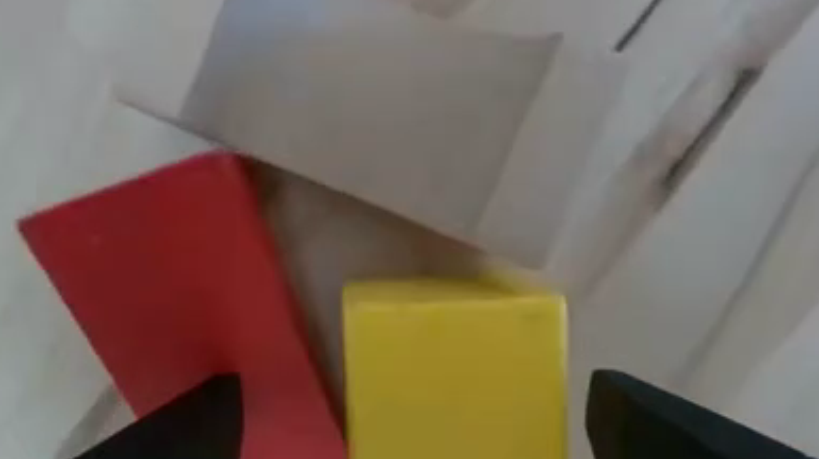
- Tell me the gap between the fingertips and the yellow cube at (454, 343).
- 23 millimeters
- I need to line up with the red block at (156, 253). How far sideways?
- left 37 millimeters
